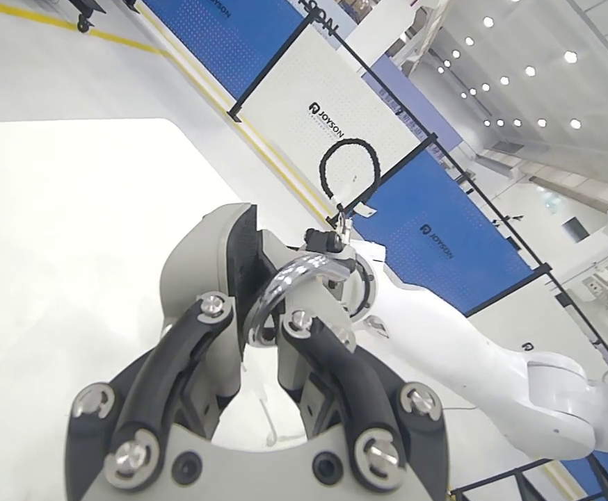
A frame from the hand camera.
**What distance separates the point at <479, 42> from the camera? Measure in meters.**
about 5.828 m

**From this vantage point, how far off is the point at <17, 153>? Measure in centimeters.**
about 32.5 cm

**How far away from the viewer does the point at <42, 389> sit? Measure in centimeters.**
about 23.4 cm

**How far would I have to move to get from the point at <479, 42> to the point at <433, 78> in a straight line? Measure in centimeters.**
about 102.1 cm

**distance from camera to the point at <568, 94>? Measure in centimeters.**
about 527.5 cm

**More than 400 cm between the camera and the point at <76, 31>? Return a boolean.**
false

